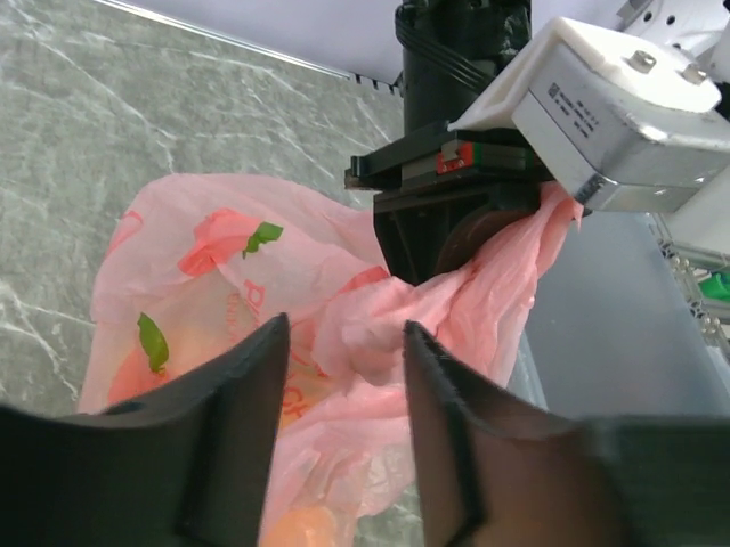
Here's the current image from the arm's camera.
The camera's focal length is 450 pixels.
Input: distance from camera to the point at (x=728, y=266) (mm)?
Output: 863 millimetres
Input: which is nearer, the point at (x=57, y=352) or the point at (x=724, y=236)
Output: The point at (x=57, y=352)
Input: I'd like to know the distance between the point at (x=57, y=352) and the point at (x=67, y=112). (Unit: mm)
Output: 241 millimetres
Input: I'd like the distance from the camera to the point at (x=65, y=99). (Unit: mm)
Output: 429 millimetres
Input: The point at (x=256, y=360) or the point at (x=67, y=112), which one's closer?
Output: The point at (x=256, y=360)
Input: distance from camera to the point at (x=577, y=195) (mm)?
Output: 115 millimetres
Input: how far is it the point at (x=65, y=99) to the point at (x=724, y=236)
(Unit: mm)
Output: 1580 millimetres
